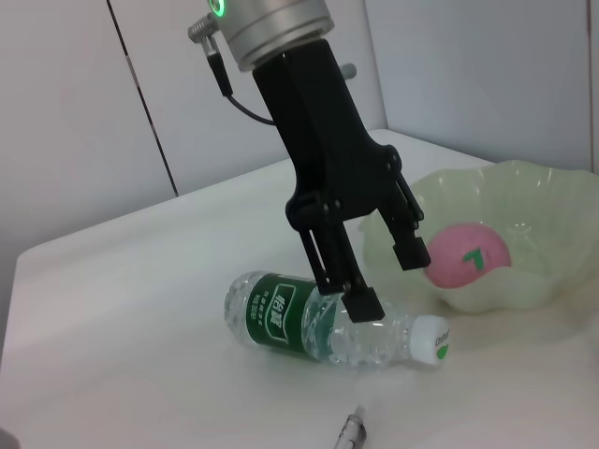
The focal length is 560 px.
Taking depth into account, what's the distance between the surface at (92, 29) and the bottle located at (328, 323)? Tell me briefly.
Around 23.1 in.
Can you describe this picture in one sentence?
A black robot gripper hovers over a white table holding a clear plastic bottle with a green label lying on its side, a pale green bowl with a pink object in it, and part of a pen-like object.
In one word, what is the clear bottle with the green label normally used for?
Drinking
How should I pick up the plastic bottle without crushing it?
Grip it gently around the middle.
